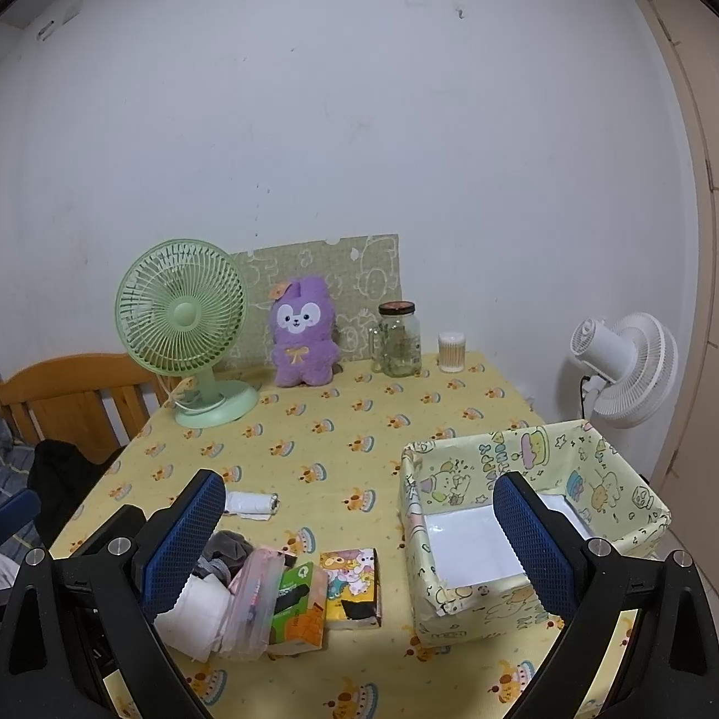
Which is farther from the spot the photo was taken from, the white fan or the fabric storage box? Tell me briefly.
The white fan, by depth.
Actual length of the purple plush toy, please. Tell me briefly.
Around 8.7 in long.
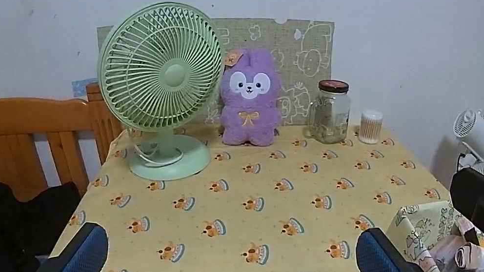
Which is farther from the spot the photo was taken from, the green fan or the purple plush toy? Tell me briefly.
The purple plush toy, by depth.
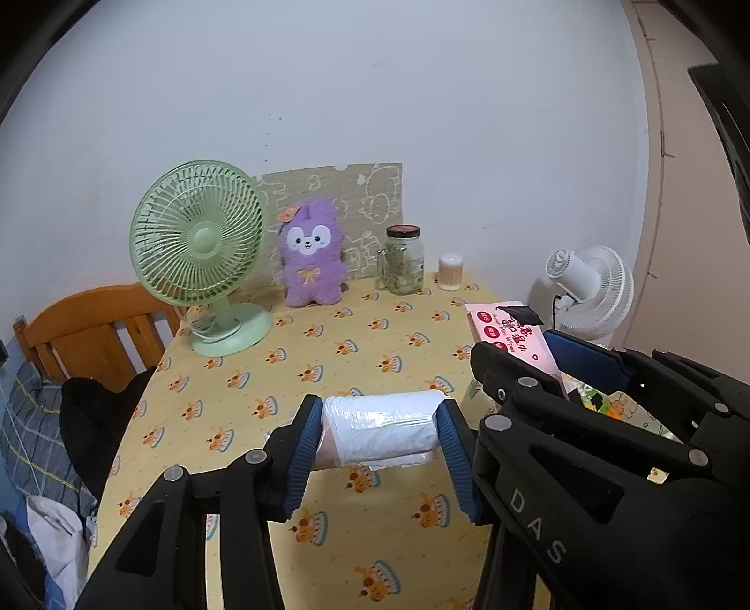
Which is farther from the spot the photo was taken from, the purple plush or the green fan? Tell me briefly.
The purple plush, by depth.
